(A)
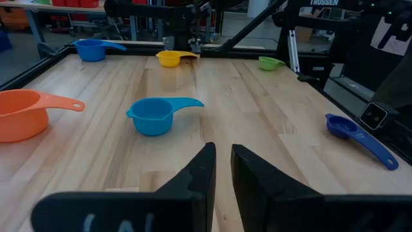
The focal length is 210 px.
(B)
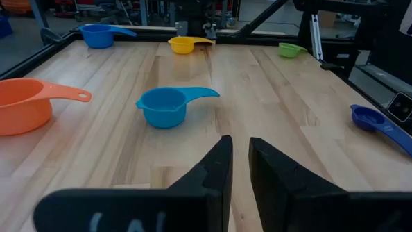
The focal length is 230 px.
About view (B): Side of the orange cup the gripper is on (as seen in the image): right
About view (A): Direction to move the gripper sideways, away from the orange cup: right.
